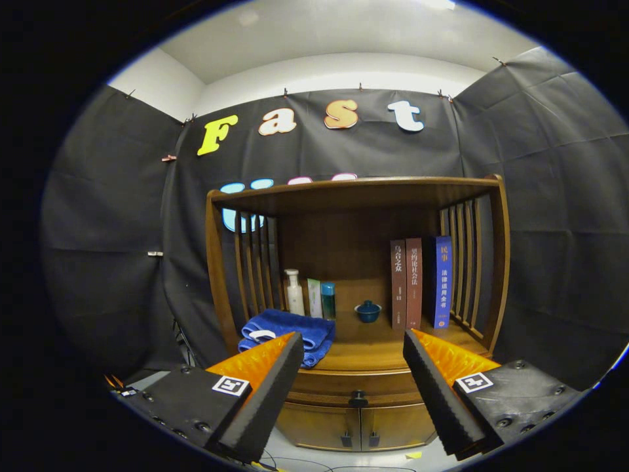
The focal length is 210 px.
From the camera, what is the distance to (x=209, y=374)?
68 mm

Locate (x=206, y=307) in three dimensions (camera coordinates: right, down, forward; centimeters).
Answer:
(-70.0, 48.6, 115.0)

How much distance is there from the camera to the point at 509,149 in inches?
23.10

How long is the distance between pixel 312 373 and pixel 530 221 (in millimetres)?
983

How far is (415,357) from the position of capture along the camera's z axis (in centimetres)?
9.6

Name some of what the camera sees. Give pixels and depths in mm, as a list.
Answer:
- drawer (358,387): 297 mm
- folded blue towel (284,327): 433 mm
- white bottle (294,293): 586 mm
- small blue lidded cup (367,311): 531 mm

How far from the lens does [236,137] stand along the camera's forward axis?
1.10 m

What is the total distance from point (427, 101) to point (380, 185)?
42.63 inches

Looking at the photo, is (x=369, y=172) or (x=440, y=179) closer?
(x=440, y=179)

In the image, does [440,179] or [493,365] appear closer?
[493,365]

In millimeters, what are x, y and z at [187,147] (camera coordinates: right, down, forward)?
(-917, -696, 1173)

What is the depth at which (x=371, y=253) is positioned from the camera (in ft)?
2.14

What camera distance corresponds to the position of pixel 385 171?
909 mm

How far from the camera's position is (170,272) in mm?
1121

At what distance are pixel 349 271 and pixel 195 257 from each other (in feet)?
3.16

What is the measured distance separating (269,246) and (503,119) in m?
1.24

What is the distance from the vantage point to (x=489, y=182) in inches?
10.90
